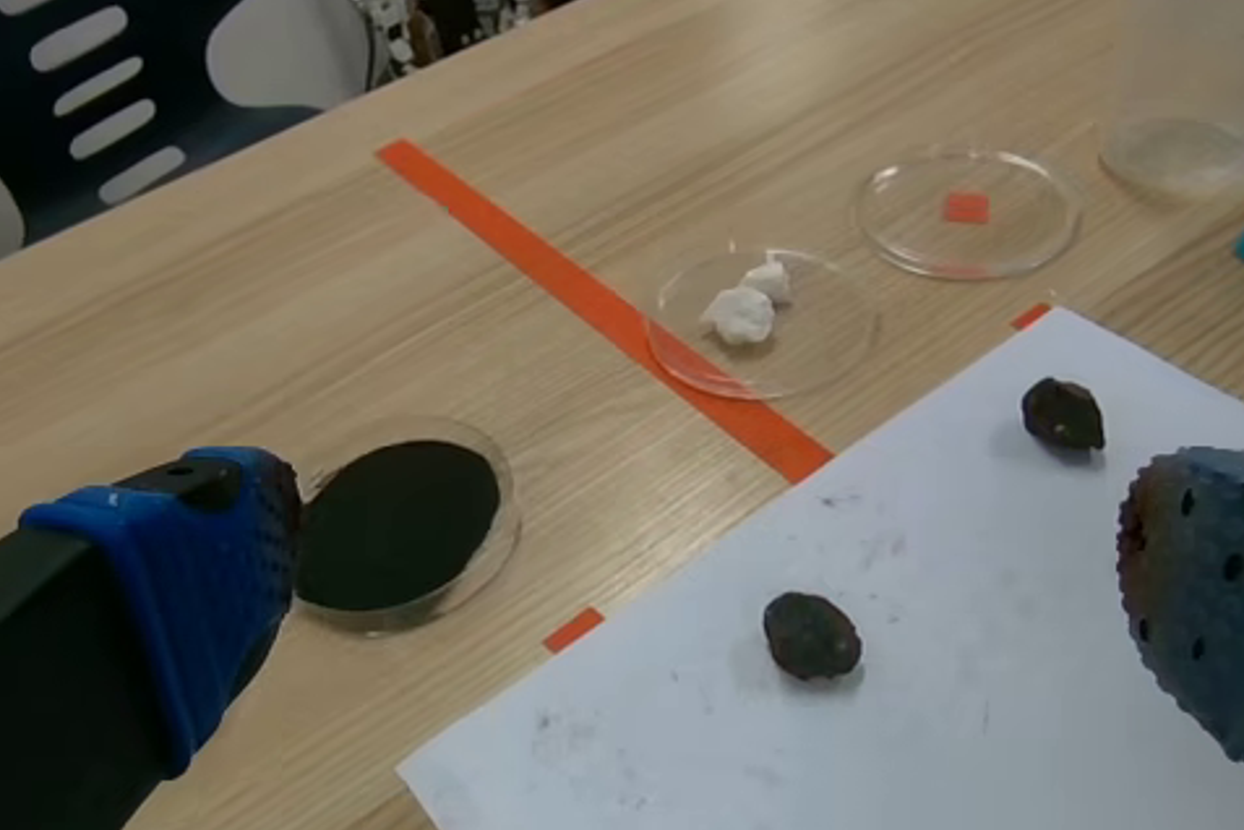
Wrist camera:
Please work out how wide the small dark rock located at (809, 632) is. The small dark rock located at (809, 632) is roughly 0.026m across.
